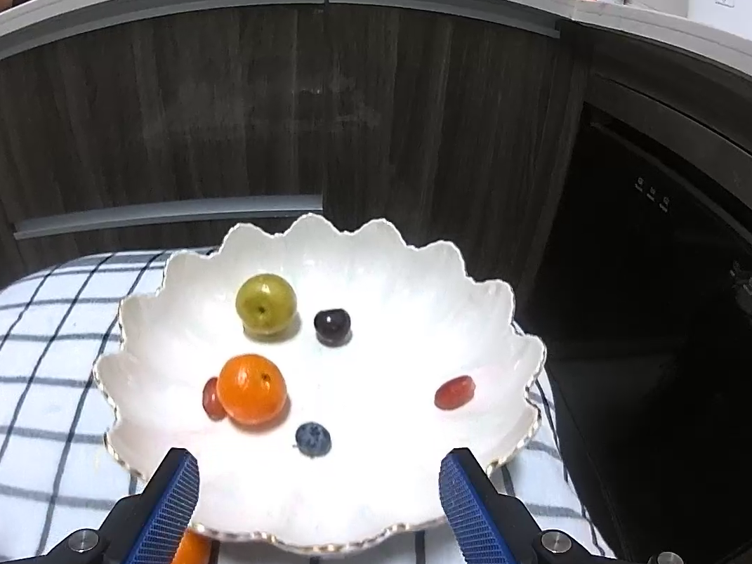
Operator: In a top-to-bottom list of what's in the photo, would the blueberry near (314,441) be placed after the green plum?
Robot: Yes
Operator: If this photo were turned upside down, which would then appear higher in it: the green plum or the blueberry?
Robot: The blueberry
